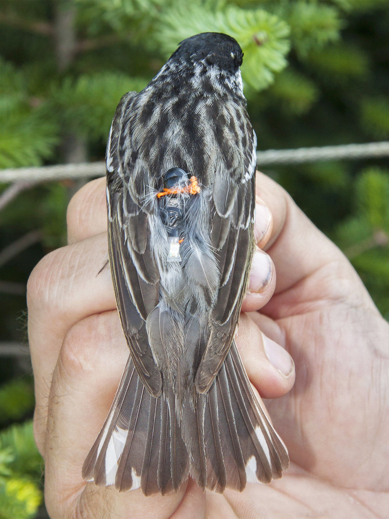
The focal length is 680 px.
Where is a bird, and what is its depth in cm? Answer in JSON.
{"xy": [185, 281], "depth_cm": 17.0}
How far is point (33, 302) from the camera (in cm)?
18.5
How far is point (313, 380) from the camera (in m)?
0.202
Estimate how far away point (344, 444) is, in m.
0.196
